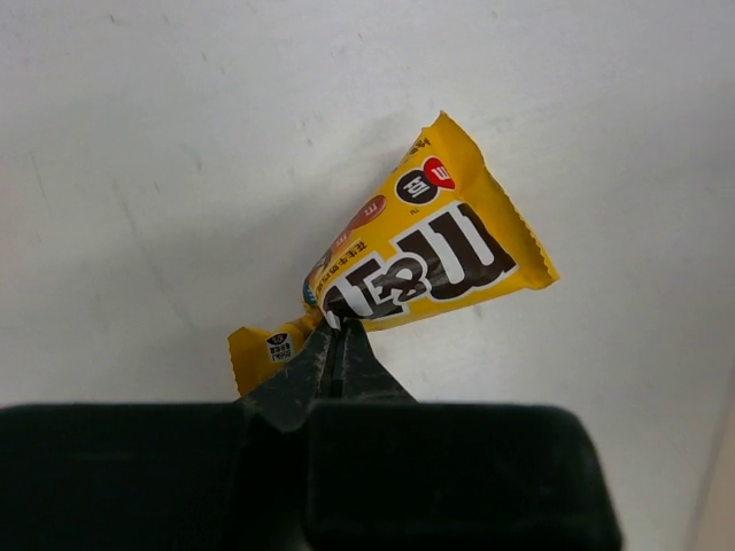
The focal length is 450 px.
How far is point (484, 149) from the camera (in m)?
0.19
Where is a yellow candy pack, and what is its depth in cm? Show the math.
Position in the image: (440, 241)
Endpoints: (234, 369), (504, 192)
Span in pixels = sqrt((504 - 234)**2 + (369 - 192)**2) = 323 px
Real span ~ 10.3 cm
Distance from the camera = focal length * real span / span in pixels = 450 * 10.3 / 323 = 14.3 cm
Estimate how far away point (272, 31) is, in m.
0.17
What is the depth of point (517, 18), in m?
0.18
